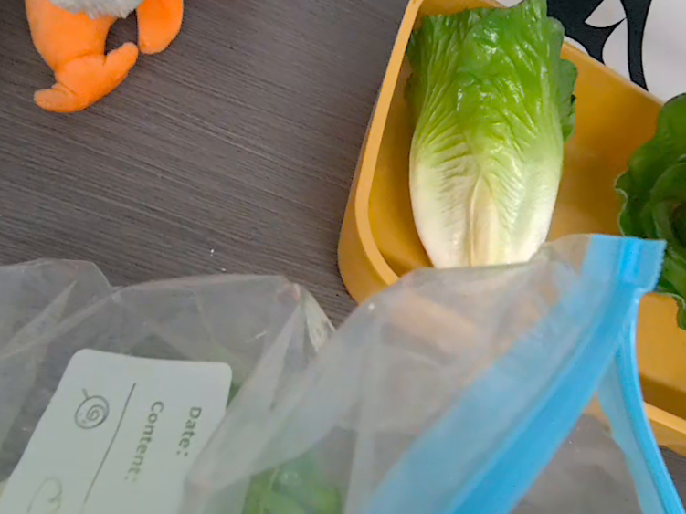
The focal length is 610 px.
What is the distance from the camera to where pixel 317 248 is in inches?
15.73

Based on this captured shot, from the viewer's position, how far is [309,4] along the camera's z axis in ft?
1.549

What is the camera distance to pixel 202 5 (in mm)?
430

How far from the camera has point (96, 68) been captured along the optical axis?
345 millimetres

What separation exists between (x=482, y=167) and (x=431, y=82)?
0.069 m

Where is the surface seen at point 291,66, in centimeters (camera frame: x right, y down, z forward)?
(-3.7, -13.0, 44.4)

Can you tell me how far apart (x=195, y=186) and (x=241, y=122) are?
0.190 feet

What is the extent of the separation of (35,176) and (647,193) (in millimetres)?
360

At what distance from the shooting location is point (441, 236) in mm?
370

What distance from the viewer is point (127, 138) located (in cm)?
37.3

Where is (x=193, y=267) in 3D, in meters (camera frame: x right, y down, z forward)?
(-0.089, 0.005, 0.361)

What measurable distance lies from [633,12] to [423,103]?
282mm

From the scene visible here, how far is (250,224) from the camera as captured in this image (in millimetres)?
387

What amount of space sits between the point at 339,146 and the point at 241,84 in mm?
79

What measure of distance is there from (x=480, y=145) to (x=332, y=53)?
16.0 centimetres

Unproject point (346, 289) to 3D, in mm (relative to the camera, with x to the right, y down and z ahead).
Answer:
(2, 19, 379)

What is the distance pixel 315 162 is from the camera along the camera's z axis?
1.390 ft

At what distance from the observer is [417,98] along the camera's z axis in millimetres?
409
